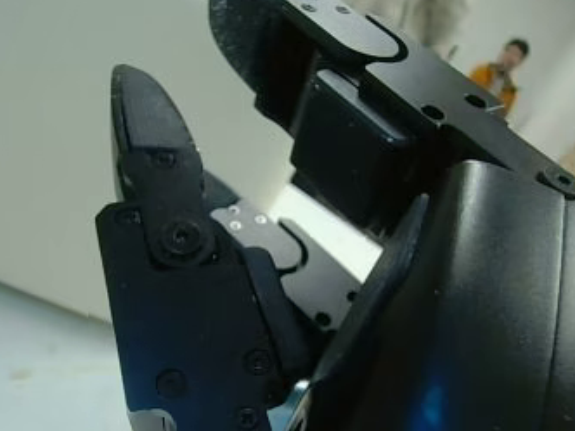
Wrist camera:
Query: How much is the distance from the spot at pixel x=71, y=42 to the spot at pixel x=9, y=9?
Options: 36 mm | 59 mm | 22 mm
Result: 22 mm
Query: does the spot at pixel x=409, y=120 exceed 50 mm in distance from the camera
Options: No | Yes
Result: Yes
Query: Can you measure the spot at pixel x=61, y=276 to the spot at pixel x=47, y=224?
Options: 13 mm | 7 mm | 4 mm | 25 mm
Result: 25 mm
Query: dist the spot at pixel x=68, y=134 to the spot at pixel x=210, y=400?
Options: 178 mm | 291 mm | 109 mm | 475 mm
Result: 178 mm
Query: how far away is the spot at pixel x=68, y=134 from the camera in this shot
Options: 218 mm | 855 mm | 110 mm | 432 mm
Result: 218 mm
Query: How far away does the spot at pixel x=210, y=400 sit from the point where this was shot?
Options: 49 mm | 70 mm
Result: 70 mm
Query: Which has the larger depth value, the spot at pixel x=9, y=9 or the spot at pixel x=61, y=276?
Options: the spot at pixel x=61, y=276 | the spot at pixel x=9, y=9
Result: the spot at pixel x=61, y=276
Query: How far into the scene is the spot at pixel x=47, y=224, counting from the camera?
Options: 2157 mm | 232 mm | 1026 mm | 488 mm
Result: 232 mm
